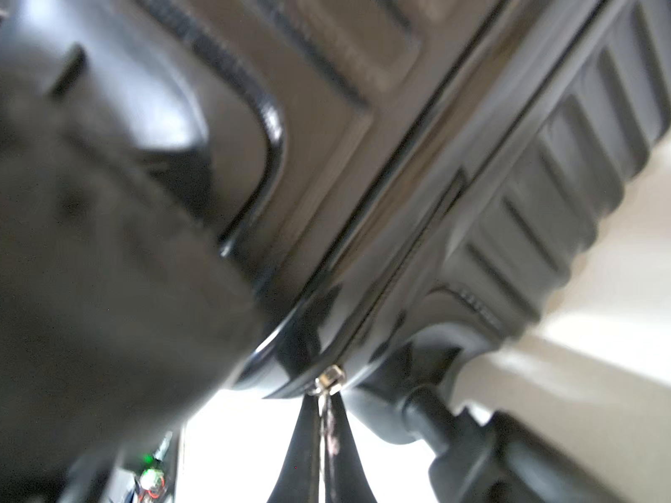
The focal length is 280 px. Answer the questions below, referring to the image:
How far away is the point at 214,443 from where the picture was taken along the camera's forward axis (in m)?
0.32

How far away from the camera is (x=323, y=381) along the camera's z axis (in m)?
0.09

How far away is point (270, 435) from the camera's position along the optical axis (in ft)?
0.84

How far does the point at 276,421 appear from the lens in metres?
0.26

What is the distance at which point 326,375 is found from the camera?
9.4cm

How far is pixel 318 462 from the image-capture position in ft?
0.22

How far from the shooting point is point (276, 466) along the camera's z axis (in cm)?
22.9
